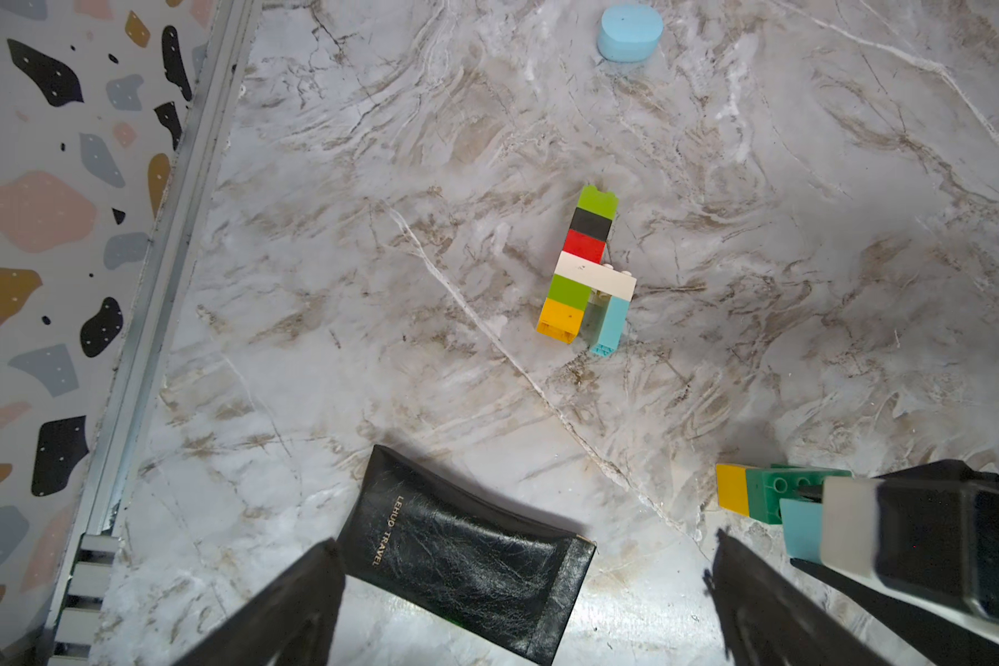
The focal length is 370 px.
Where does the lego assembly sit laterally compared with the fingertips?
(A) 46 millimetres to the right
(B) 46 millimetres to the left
(A) 46 millimetres to the right
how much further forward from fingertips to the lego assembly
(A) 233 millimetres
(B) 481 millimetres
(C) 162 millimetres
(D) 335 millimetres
(A) 233 millimetres
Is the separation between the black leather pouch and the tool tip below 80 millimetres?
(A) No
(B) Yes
(A) No
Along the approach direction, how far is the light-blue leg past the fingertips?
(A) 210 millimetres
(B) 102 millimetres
(A) 210 millimetres
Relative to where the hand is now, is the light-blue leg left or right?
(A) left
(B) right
(B) right
